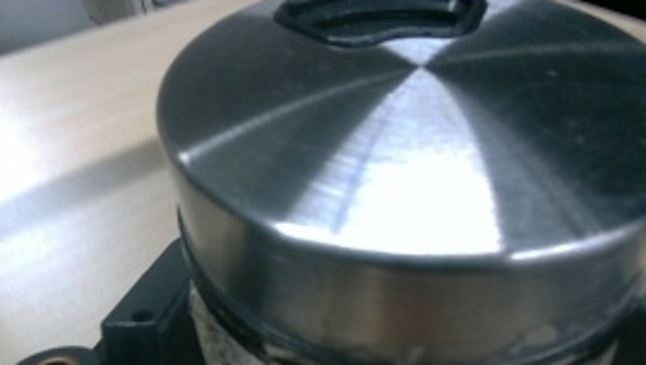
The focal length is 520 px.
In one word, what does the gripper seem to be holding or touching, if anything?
Container
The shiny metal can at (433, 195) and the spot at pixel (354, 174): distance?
About 0.3 inches
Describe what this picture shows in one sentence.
A close-up of a round container with a shiny brushed-metal top that has a black-rimmed opening, with black parts beside it and a pale wooden surface behind.
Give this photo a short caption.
Shiny metal lid up close
